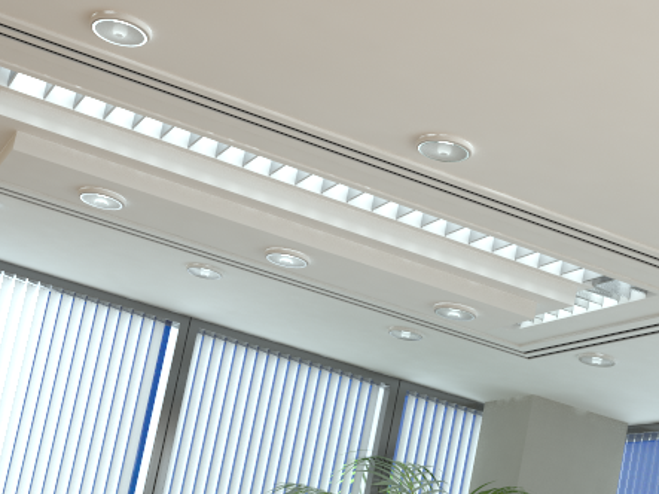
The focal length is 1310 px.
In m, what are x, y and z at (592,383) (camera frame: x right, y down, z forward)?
(1.65, 0.86, 8.41)

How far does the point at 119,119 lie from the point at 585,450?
4766 millimetres

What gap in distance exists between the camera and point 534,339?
770 centimetres

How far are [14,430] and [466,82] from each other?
461 cm

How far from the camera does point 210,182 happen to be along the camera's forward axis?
19.2 feet

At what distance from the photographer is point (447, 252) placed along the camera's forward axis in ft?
20.7

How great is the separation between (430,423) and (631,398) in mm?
1545

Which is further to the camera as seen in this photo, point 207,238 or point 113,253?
point 113,253

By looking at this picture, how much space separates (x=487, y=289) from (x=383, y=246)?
0.63 metres

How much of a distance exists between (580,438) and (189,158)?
14.4ft

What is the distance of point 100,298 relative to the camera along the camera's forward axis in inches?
335

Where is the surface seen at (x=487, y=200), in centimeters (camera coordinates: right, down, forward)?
(65, -18, 568)

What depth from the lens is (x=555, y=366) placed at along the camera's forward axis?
820 centimetres

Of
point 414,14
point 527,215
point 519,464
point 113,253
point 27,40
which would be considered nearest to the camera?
point 414,14

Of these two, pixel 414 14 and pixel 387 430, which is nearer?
pixel 414 14

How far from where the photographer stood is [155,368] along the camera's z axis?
873cm

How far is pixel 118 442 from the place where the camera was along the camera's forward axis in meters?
8.46

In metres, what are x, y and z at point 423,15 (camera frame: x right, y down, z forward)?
(0.28, -0.71, 4.30)

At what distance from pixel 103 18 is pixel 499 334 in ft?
12.3

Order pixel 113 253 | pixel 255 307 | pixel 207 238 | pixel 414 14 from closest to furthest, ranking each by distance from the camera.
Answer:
pixel 414 14
pixel 207 238
pixel 113 253
pixel 255 307

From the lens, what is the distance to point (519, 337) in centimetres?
769

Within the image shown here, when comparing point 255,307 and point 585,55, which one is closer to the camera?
point 585,55

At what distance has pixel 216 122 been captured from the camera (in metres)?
5.44
